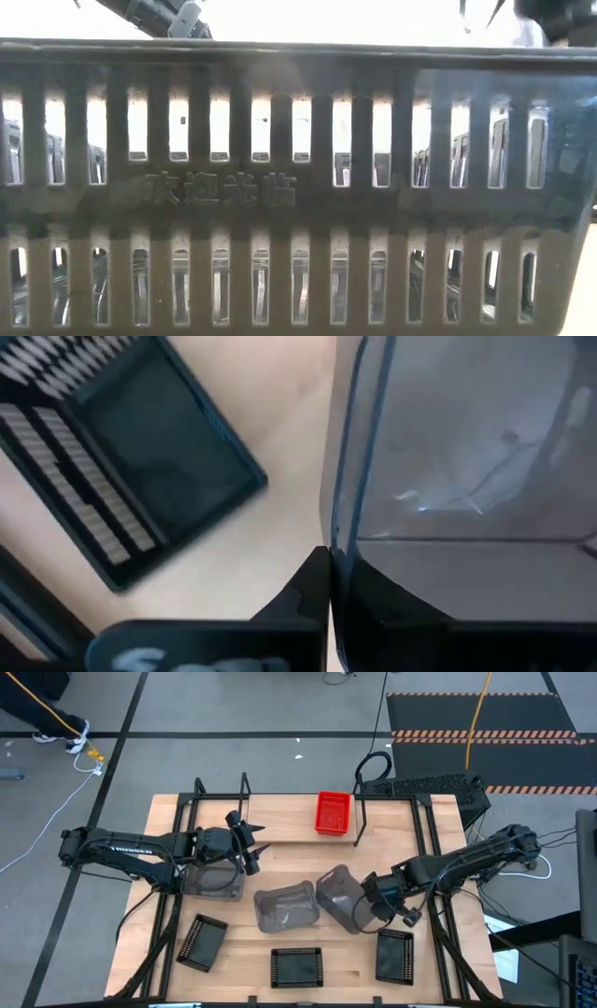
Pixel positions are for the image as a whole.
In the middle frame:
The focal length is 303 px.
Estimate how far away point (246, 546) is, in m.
0.223
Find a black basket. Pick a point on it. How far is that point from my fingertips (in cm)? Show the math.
Where the fingertips would meet: at (329, 557), depth ≈ 10.9 cm
Black basket: at (131, 467), depth ≈ 22.7 cm
Ahead = object depth - fingertip depth = 22.7 - 10.9 = 11.8 cm
Right of the fingertips ≈ -13.8 cm
Down from the fingertips ≈ -4.8 cm
Straight-line distance = √(ahead² + right² + down²) = √(11.8² + (-13.8)² + (-4.8)²) = 18.8 cm
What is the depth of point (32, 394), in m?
0.197
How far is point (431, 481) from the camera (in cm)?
19.1
